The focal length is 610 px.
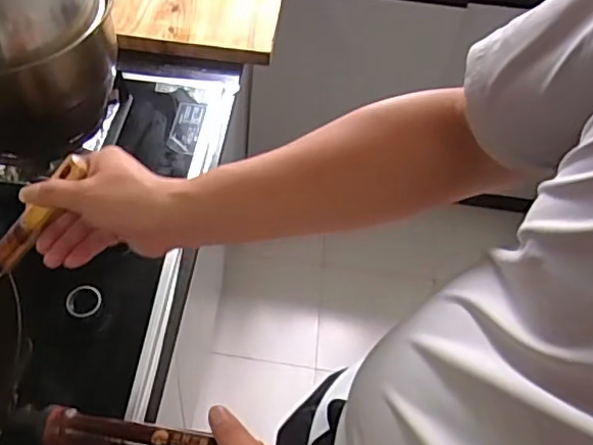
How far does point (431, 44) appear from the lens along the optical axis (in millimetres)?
1402

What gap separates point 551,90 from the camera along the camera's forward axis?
0.373 m

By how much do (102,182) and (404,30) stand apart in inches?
42.78

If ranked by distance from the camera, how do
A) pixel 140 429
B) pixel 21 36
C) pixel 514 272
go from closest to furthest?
pixel 514 272 < pixel 140 429 < pixel 21 36

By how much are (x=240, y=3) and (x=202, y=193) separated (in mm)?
821

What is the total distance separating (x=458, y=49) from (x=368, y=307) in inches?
27.29

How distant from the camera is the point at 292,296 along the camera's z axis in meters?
1.642

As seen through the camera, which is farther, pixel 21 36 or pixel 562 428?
pixel 21 36

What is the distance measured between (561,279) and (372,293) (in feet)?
4.611

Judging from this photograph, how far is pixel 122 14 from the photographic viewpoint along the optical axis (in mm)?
1047

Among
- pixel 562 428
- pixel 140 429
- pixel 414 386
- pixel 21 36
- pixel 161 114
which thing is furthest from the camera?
pixel 161 114

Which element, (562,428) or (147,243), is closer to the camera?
(562,428)

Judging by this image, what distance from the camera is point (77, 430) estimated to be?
1.563ft

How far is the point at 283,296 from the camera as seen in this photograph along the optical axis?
163.9 cm

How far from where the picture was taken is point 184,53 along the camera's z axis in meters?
1.058

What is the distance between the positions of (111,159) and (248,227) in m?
0.126

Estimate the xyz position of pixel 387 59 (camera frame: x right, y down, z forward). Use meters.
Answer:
(0.205, -0.382, 1.424)

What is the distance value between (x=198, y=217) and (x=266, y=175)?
0.206 ft

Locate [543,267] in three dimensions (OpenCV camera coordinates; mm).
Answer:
(112, 20, 301)

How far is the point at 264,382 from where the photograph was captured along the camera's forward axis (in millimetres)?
1547

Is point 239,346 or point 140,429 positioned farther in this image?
point 239,346

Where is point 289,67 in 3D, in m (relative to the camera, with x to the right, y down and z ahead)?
(-0.022, -0.366, 1.416)

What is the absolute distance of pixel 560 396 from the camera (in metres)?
0.282
